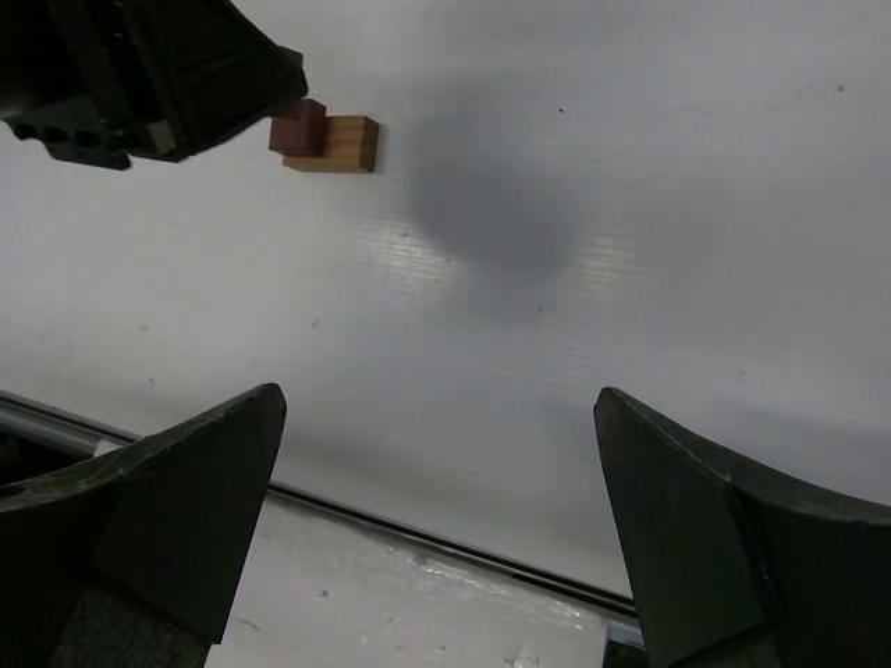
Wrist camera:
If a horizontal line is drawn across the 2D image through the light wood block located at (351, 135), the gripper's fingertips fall below it.
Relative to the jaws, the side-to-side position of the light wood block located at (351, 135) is 0.06 metres left.
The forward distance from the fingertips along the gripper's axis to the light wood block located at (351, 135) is 0.21 metres.
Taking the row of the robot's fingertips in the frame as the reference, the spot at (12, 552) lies below it.
